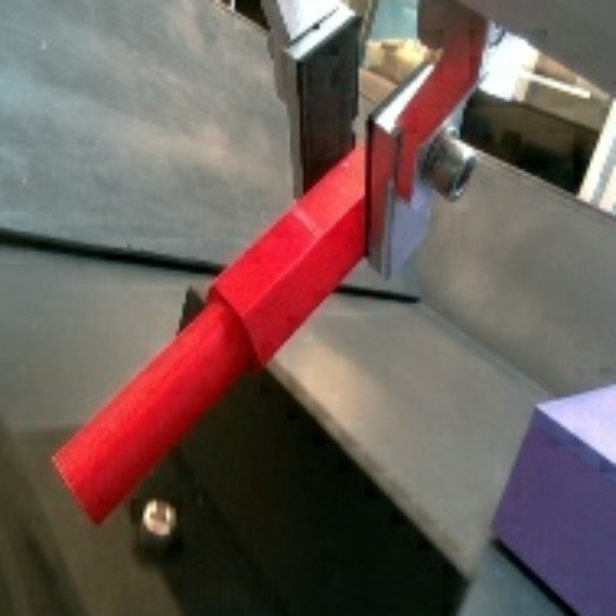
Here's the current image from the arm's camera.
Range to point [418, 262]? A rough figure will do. About 60 cm.
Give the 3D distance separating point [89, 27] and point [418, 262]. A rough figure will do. About 39 cm.
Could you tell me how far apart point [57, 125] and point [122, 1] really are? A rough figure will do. About 11 cm.
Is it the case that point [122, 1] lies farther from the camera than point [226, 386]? Yes.
